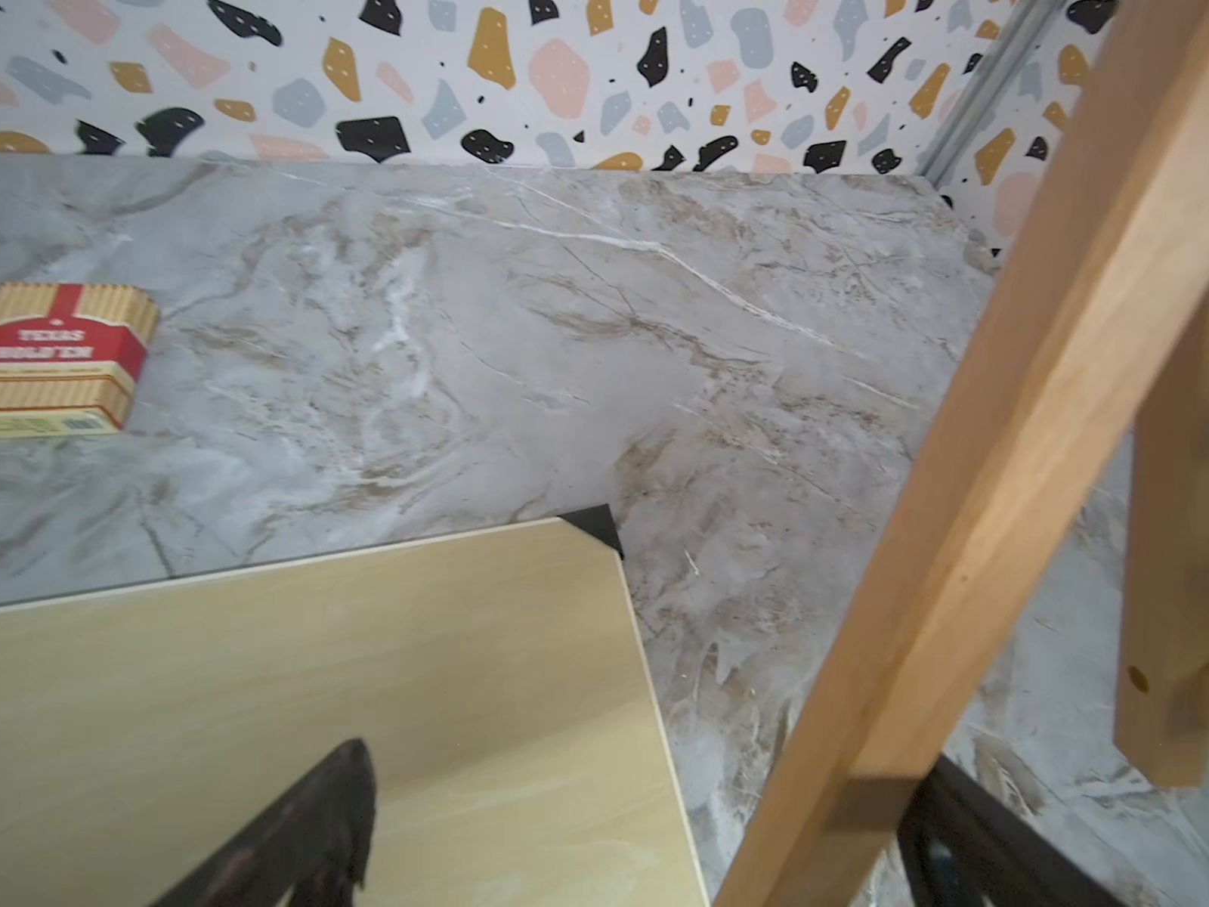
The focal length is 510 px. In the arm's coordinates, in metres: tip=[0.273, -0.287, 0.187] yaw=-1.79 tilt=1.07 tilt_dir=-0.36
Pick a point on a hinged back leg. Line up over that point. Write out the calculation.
Hinged back leg: at (1014, 472)
Spot straight below the gripper: (540, 803)
Error right in the picture ≈ 0.028 m
Error up in the picture ≈ 0.022 m
Picture right, in the arm's axes = (cos(yaw), sin(yaw)) = (cos(-1.79), sin(-1.79)) = (-0.217, -0.976)
Picture up, in the arm's axes = (-sin(yaw), cos(yaw)) = (0.976, -0.217)
Move = error right × picture right + error up × picture up = 0.028 × (-0.217, -0.976) + 0.022 × (0.976, -0.217) = (0.015, -0.032) m
New position = tip + move = (0.273, -0.287) + (0.015, -0.032) = (0.288, -0.319) m
Length of the move = √(0.015² + (-0.032)²) = 0.035 m
Lined up before moving (within 0.02 m)? 0.035 ≥ 0.02, so no
